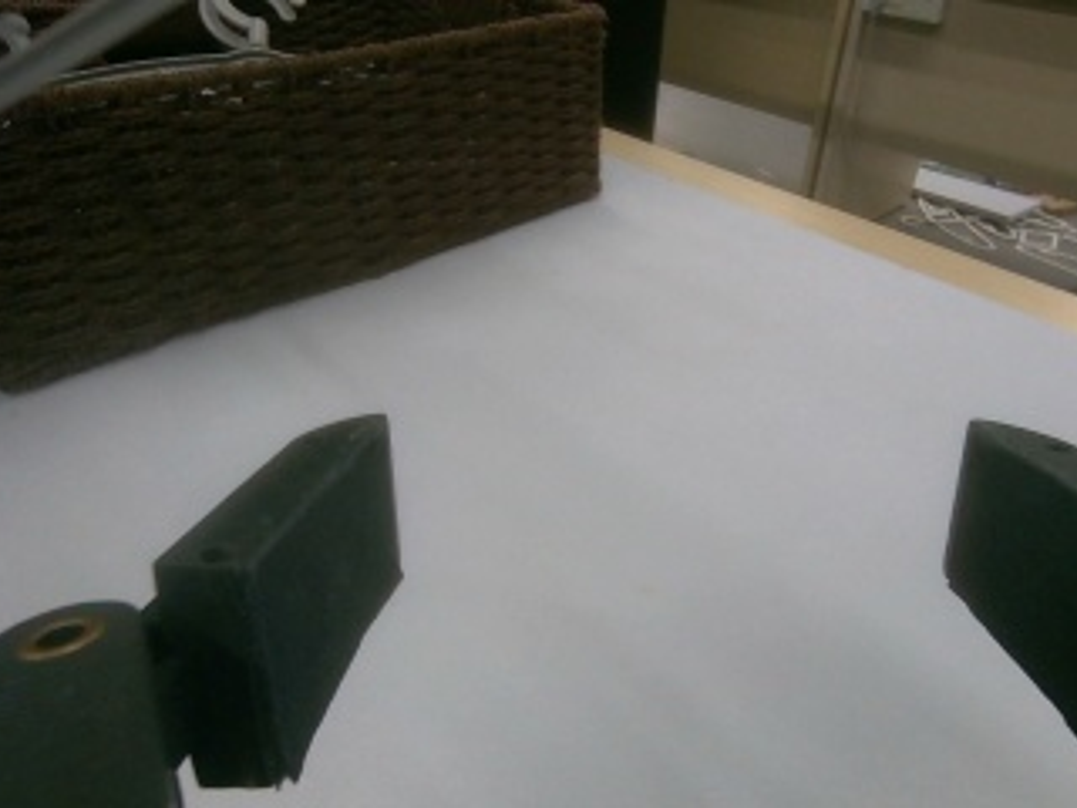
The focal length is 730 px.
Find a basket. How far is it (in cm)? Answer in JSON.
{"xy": [166, 200], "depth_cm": 33.5}
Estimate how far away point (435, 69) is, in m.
0.400
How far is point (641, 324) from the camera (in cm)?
39.6
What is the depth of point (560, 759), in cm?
20.9
